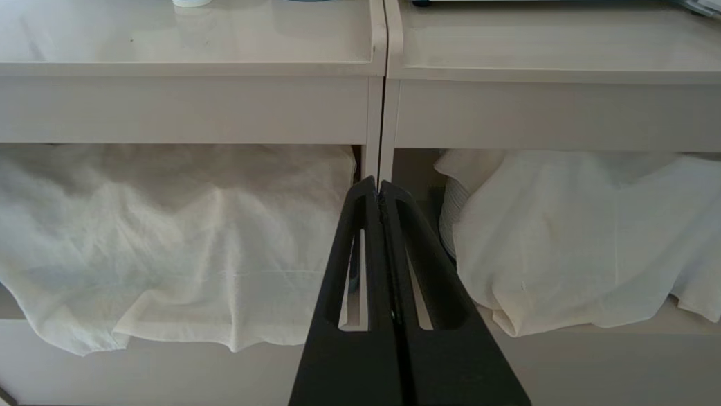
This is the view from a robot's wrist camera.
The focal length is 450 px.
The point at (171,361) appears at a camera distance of 870 millimetres.
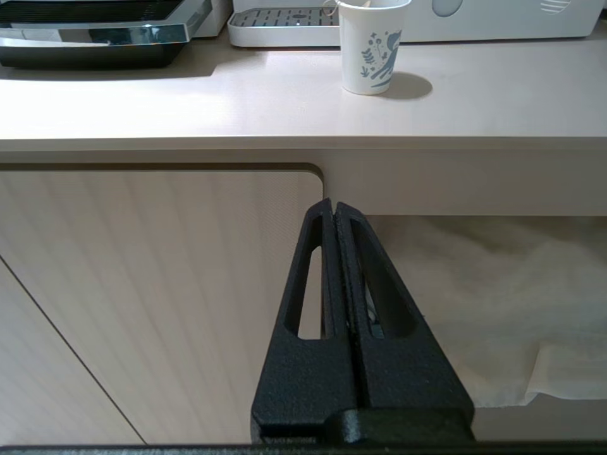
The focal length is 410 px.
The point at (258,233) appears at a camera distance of 465 millimetres.
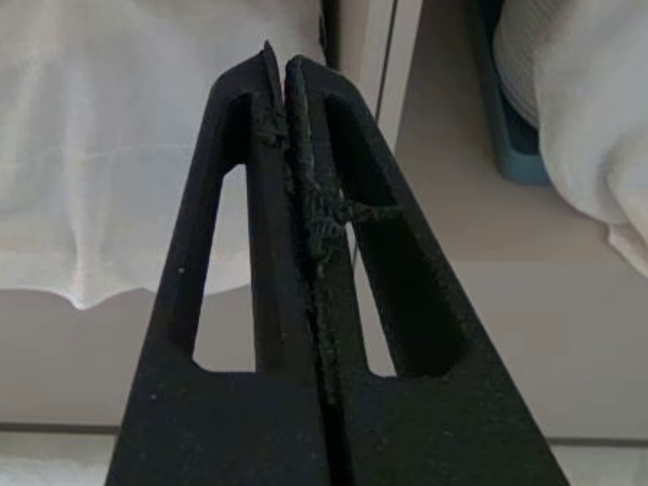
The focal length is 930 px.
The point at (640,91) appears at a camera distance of 779 millimetres.
